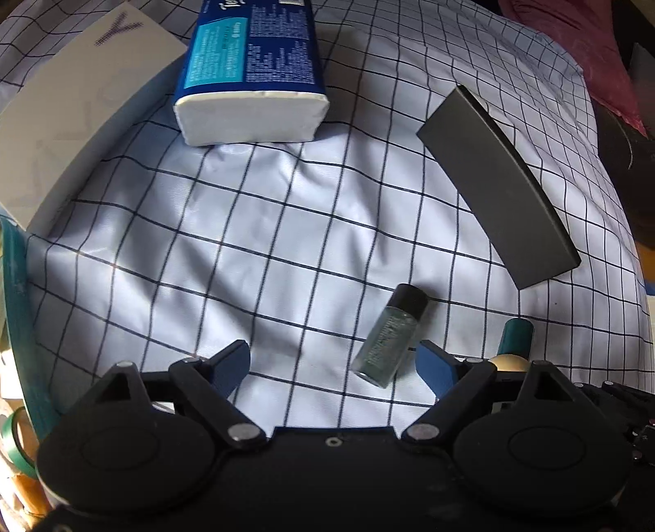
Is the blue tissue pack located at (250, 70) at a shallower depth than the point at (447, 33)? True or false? True
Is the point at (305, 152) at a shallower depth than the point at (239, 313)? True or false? False
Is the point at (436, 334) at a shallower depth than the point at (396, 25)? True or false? True
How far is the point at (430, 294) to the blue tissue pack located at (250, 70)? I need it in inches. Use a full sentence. The distance from the point at (430, 294) to the blue tissue pack located at (250, 70) is 7.9 inches.
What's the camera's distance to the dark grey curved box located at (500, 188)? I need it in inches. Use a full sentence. The depth at the dark grey curved box located at (500, 188) is 8.0 inches.
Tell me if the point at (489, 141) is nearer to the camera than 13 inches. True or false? True
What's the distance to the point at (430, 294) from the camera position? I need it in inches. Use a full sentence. The point at (430, 294) lies at roughly 8.7 inches from the camera.
